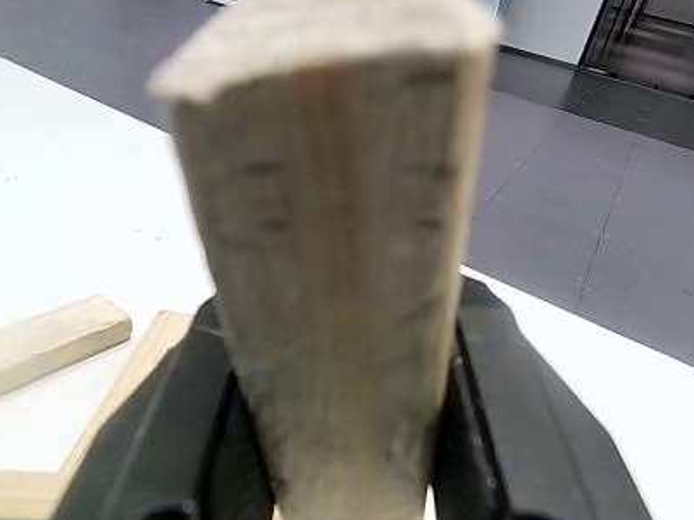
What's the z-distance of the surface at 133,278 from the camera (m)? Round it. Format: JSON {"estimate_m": 0.40}
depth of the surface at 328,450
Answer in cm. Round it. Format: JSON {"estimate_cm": 7}
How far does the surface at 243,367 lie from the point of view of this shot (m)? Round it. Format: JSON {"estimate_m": 0.06}
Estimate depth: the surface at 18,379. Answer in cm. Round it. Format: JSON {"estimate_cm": 30}
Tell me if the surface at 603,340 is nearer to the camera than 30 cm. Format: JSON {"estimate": false}
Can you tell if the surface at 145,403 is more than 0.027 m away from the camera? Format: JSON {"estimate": true}
